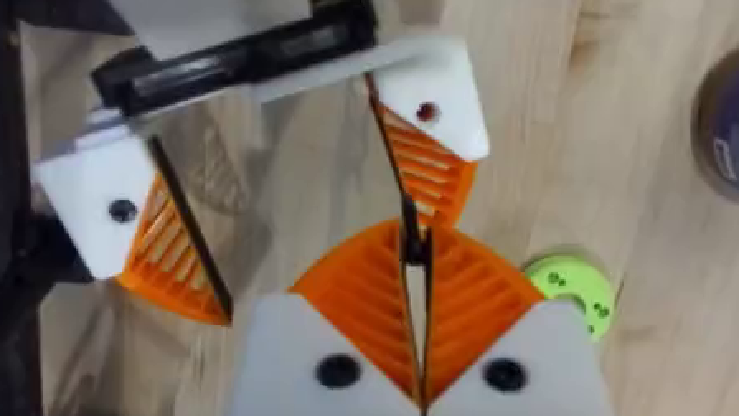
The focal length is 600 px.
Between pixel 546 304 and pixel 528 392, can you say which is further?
pixel 546 304

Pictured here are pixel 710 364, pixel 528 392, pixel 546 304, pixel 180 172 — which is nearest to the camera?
pixel 528 392

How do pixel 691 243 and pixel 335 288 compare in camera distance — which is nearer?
pixel 335 288

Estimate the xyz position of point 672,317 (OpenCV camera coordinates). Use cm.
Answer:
(26.4, 9.6, 51.0)

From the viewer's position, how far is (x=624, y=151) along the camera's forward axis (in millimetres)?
455

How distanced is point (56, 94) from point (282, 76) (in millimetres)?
247

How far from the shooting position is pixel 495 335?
0.156 meters

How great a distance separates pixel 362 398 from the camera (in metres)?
0.135

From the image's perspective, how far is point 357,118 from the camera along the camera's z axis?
1.397 ft

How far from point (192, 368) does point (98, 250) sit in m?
0.254

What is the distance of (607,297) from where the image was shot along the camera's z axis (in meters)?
0.474

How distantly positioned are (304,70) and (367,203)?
0.229 metres

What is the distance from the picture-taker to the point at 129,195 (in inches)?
9.59

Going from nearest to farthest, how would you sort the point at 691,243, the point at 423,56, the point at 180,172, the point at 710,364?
the point at 423,56, the point at 180,172, the point at 691,243, the point at 710,364

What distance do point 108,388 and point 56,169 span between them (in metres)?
0.298

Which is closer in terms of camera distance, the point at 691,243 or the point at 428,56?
the point at 428,56

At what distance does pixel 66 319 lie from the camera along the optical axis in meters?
0.454

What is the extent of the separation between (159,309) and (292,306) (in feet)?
1.086

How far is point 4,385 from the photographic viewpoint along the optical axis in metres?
1.384

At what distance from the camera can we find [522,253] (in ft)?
1.555

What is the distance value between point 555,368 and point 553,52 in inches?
13.16

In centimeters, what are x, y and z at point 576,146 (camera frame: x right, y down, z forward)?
(15.7, -4.7, 44.9)

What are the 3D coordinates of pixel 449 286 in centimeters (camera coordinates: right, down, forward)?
(2.3, 2.2, 17.1)
